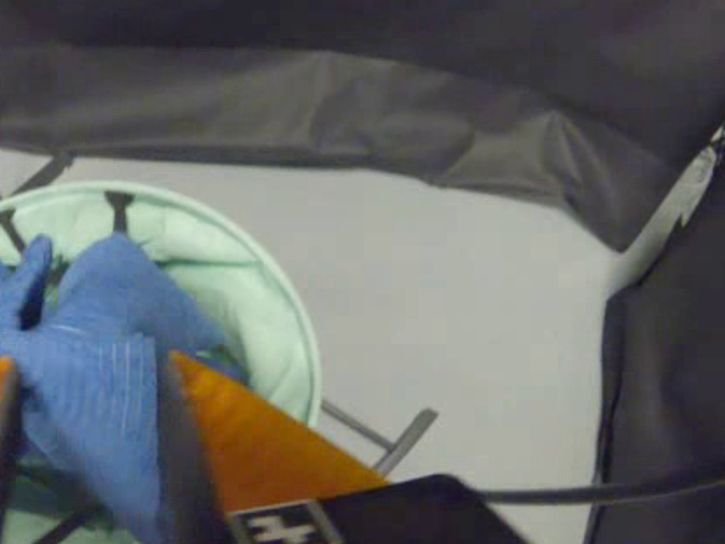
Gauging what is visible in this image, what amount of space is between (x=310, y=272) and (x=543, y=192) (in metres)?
0.57

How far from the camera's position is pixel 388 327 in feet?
3.23

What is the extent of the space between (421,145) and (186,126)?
18.63 inches

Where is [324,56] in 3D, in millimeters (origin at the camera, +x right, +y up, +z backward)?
(-46, 400, -873)

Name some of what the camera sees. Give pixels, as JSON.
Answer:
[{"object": "hamper", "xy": [259, 275]}, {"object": "blue garment", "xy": [86, 344]}]

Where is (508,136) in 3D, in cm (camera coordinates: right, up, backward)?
(32.5, 28.6, -112.1)

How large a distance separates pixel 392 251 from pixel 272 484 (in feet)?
3.20

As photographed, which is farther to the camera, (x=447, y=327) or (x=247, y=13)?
(x=447, y=327)

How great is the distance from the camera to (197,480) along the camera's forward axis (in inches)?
3.77

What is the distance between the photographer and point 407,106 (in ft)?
3.34

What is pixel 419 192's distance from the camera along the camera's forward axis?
45.38 inches

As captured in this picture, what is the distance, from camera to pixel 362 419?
0.88 m

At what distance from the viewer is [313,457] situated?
0.367ft

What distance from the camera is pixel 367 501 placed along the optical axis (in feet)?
0.30

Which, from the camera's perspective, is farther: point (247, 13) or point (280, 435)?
point (247, 13)

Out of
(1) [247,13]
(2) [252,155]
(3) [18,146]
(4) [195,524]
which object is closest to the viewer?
(4) [195,524]

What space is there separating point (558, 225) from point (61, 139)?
105.4 cm

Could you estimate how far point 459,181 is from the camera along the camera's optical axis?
3.872 ft
